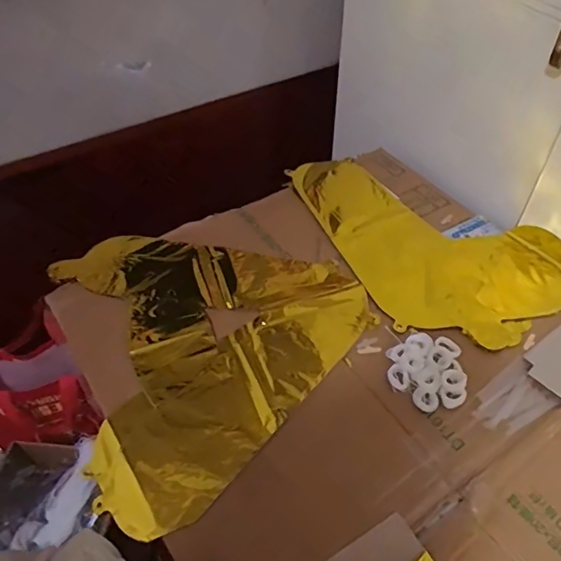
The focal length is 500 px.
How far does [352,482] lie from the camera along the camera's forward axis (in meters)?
0.484

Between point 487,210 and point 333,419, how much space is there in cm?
41.7

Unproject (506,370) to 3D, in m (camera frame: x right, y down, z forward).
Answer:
(0.251, 0.100, 0.560)

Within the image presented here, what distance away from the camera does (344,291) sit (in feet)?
2.091

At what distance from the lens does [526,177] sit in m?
0.664

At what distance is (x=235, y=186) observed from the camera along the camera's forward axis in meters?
1.174

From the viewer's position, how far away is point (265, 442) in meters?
0.511

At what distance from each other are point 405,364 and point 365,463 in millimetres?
120

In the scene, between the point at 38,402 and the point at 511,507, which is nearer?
the point at 511,507

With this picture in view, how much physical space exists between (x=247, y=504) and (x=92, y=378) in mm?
797

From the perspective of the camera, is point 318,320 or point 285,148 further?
point 285,148

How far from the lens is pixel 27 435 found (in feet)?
3.650

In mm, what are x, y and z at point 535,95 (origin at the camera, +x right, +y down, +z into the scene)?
(322, -233, 635)

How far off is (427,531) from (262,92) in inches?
34.61

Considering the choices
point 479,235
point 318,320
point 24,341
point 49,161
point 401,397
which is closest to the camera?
point 401,397

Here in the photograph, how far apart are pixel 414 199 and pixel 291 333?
0.321 meters

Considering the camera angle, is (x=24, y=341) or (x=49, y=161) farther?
(x=24, y=341)

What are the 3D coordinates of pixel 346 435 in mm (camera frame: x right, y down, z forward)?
(67, 158, 513)

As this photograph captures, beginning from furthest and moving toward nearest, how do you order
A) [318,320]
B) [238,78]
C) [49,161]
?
[238,78], [49,161], [318,320]

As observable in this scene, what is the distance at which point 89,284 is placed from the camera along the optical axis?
0.674 m

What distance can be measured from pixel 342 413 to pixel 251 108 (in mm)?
748

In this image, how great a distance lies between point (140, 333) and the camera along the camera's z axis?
60.1cm

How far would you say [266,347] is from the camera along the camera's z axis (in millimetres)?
582
